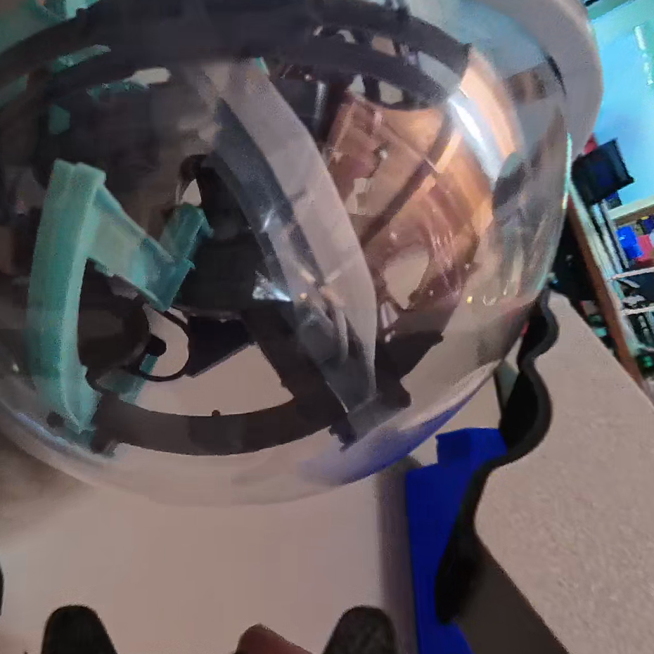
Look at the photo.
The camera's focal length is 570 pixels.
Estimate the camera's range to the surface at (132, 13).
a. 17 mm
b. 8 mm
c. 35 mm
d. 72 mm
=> d.
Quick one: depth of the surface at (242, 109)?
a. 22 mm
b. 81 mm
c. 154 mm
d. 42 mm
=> b.
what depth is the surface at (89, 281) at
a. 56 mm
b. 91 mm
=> b.
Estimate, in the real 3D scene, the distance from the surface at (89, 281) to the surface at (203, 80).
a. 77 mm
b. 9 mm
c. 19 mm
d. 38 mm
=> d.
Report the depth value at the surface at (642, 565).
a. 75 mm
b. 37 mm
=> a.
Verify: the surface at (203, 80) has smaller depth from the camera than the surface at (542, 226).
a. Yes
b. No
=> a.
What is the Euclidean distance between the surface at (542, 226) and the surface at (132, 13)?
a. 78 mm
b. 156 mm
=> a.
